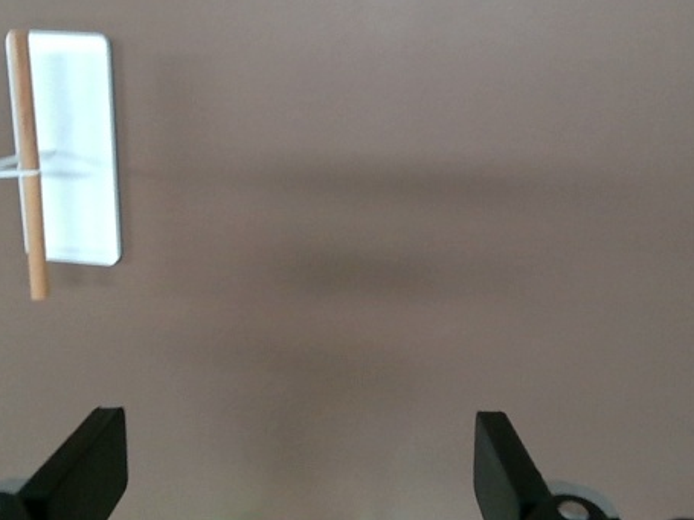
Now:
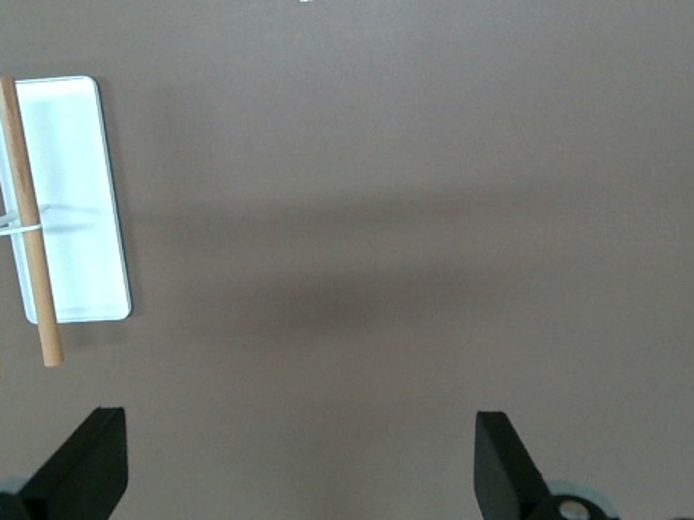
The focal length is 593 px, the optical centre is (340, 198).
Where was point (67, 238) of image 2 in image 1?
[69, 184]
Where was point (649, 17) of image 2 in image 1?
[643, 44]
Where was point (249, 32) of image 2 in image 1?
[255, 12]
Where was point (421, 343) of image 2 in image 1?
[384, 326]
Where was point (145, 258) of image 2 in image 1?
[137, 211]
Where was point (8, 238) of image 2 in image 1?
[9, 179]
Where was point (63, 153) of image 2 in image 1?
[71, 104]
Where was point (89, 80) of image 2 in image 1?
[102, 39]
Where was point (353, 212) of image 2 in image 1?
[333, 195]
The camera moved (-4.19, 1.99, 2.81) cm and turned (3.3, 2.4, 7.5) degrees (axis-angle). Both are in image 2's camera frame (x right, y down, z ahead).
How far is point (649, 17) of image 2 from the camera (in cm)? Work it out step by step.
Match in image 1: (643, 44)
Lens distortion: small
Without the rotation = (643, 44) rotated by (-3.3, -2.4, -7.5) degrees = (589, 47)
Disparity in x = 589 - 649 = -60 px
Pixels from centre = 589 - 340 = 249 px
Depth = (focal length * move right - pixels from centre * move ahead) / disparity = (593 * (-4.19) - 249 * 2.81) / (-60) = (-2484.67 - 699.69) / (-60) = -3184.36 / (-60) = 53.1 cm
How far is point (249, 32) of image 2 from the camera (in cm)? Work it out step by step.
Match in image 1: (255, 12)
Lens distortion: small
Without the rotation = (255, 12) rotated by (-3.3, -2.4, -7.5) degrees = (210, 62)
Disparity in x = 210 - 249 = -39 px
Pixels from centre = 210 - 340 = -130 px
Depth = (focal length * move right - pixels from centre * move ahead) / disparity = (593 * (-4.19) - (-130) * 2.81) / (-39) = (-2484.67 - (-365.3)) / (-39) = -2119.37 / (-39) = 54.3 cm
